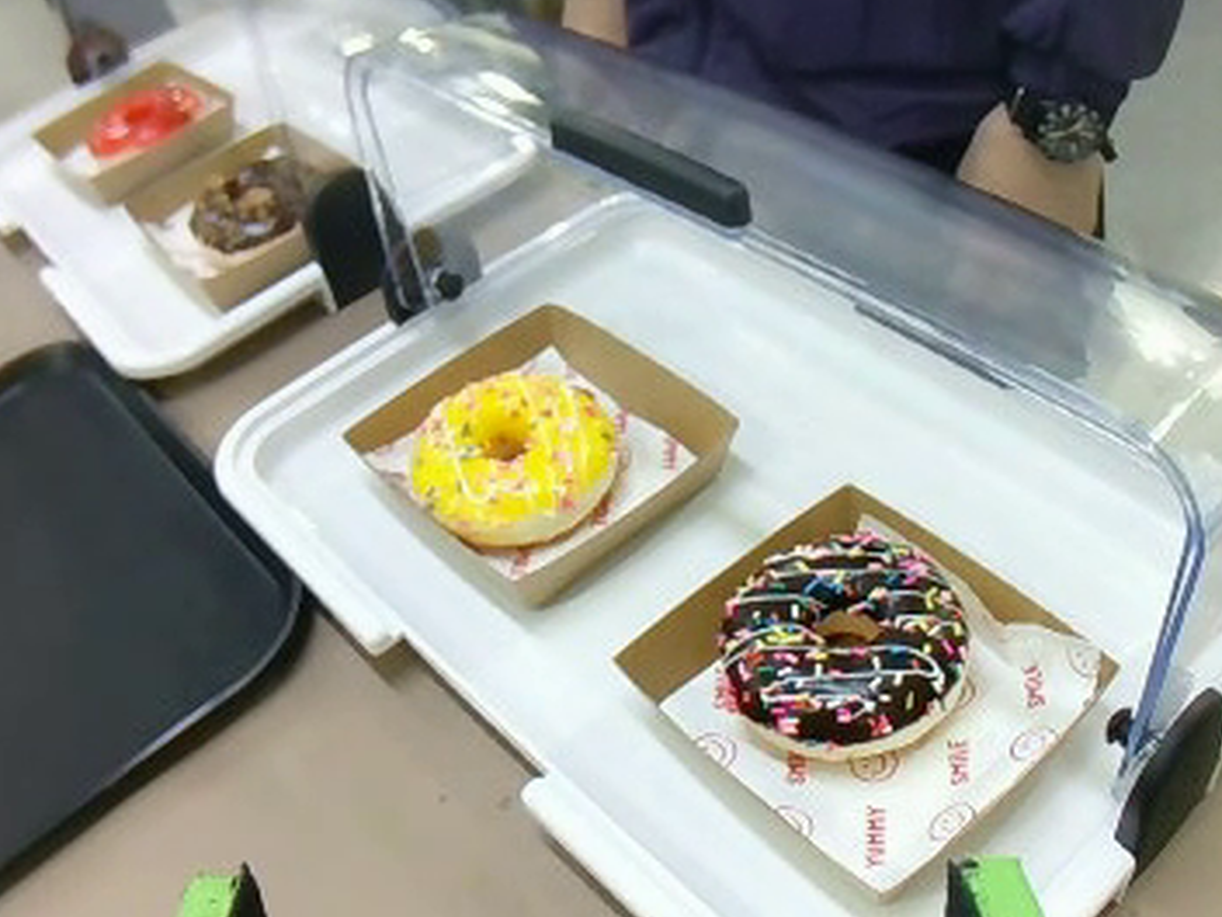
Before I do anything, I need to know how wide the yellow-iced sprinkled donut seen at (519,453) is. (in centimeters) 9.2 cm.
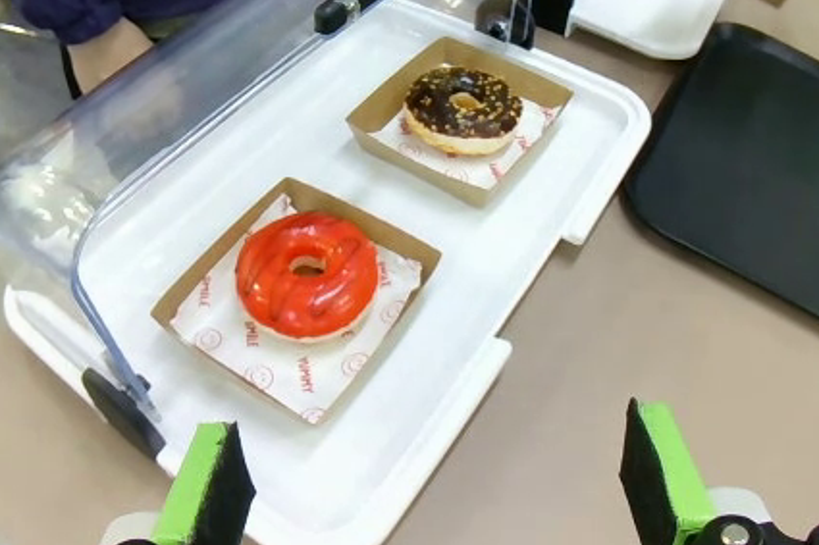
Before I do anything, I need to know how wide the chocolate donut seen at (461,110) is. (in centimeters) 8.8 cm.
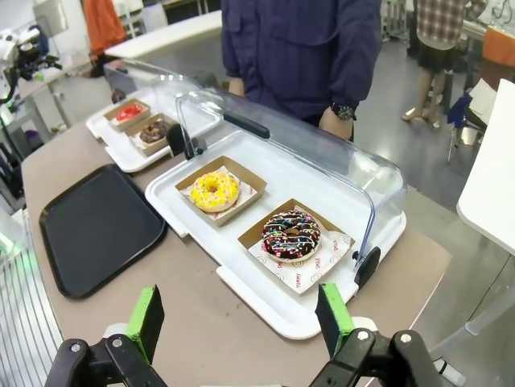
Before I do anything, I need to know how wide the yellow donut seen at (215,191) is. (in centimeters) 9.3 cm.
